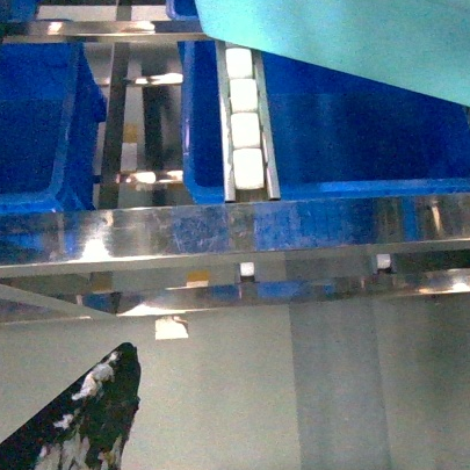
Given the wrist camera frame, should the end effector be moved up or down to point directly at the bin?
up
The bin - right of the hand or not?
yep
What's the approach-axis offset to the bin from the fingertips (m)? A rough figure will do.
0.29 meters
